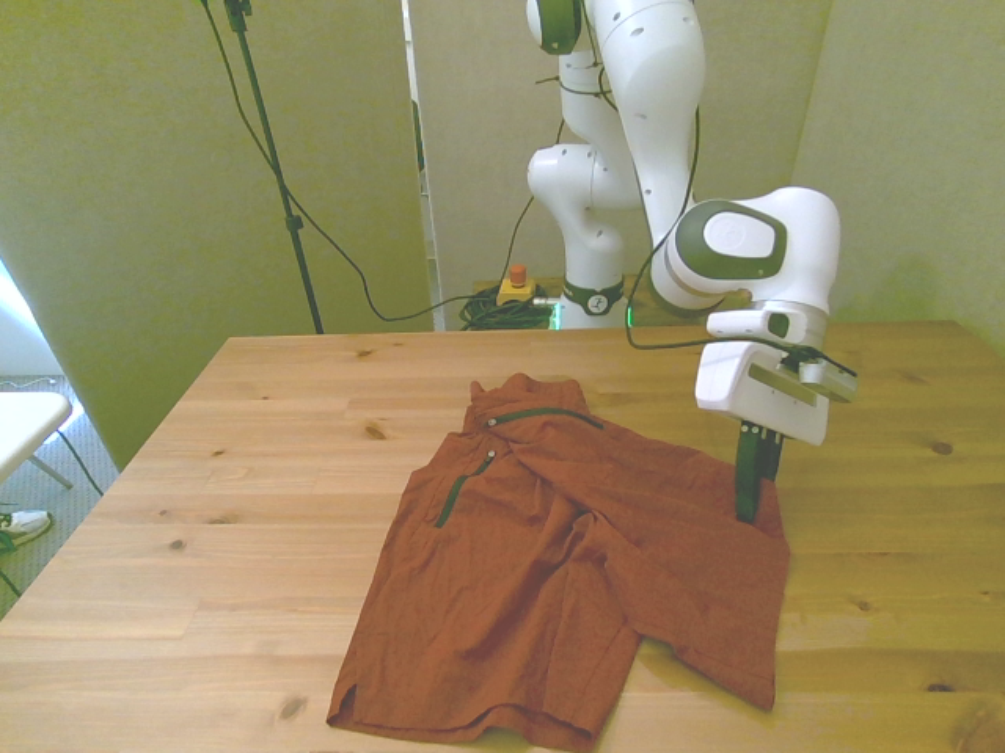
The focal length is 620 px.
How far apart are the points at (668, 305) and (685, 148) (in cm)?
18.8
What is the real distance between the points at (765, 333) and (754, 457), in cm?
12.6
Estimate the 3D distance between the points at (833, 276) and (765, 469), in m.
0.208
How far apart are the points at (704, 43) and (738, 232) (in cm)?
21.2
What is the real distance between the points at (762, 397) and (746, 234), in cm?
16.1
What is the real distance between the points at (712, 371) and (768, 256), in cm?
13.1
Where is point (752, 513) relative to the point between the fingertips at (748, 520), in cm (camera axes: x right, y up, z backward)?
0.0, 0.9, 1.2
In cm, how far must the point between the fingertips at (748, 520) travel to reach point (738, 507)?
1.6
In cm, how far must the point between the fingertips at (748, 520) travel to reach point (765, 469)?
5.4
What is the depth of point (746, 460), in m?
0.618
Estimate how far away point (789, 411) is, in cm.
62.7
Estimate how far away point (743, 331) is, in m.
0.584
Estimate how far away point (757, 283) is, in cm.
62.2
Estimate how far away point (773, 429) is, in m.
0.625
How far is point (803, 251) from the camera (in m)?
0.612
